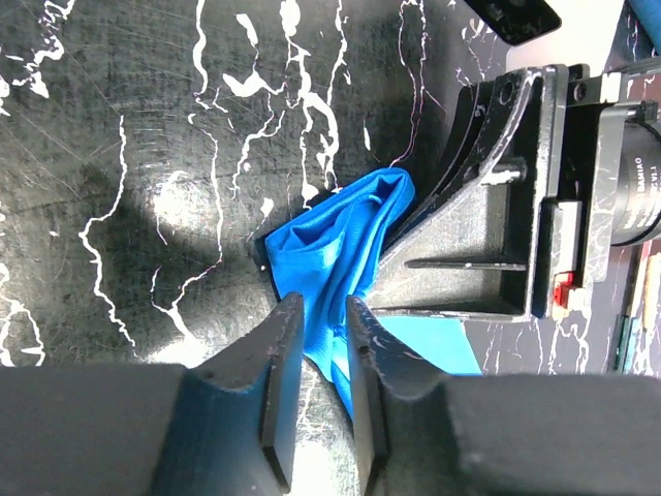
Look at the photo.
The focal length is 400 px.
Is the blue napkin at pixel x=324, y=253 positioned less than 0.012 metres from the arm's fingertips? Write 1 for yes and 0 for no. 0
